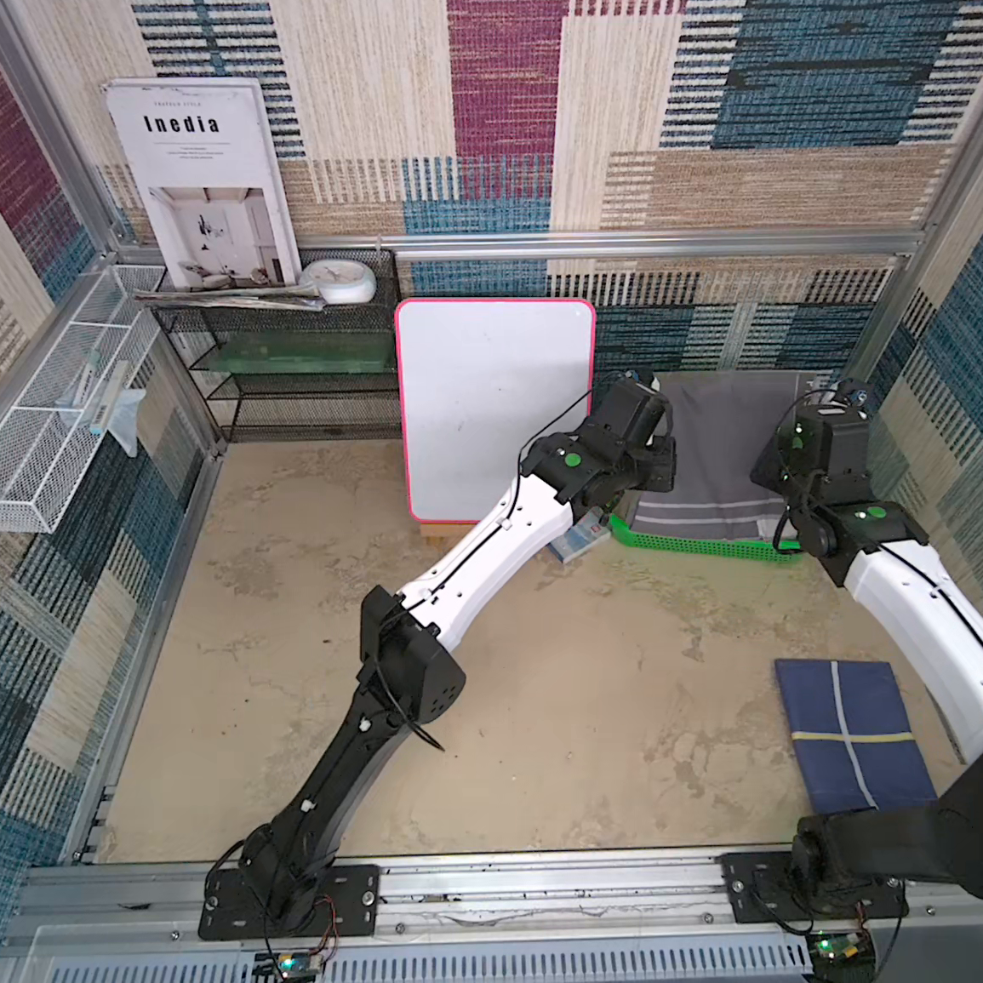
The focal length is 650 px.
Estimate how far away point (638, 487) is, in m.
0.777
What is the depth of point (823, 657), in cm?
94.4
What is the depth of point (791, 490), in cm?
66.4
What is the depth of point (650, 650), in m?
0.943
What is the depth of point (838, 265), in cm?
101.6
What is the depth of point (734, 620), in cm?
97.9
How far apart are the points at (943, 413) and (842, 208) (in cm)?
33.6
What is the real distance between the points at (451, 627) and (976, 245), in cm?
89.1
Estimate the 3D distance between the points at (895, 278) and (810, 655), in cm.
60.3
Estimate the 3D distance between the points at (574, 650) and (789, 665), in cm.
30.7
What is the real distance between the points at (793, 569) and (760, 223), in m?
0.536
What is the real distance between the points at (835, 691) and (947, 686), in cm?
44.7
